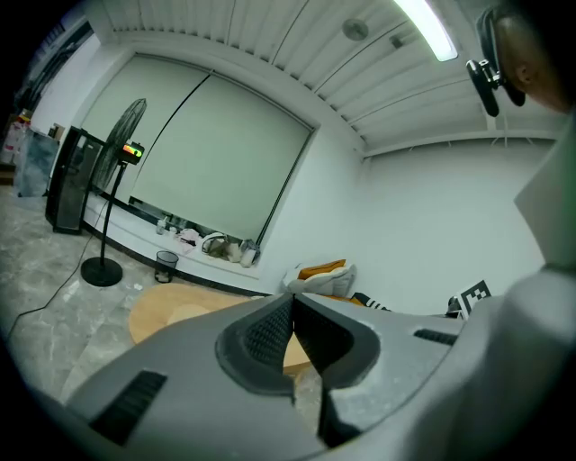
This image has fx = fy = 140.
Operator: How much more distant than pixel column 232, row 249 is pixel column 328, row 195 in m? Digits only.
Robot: 0.43
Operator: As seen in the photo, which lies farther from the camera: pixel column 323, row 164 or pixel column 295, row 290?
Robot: pixel column 323, row 164
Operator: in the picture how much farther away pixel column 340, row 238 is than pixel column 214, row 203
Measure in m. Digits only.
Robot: 0.52
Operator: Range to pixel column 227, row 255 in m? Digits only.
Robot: 1.46
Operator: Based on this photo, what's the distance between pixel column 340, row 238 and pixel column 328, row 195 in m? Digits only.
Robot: 0.66
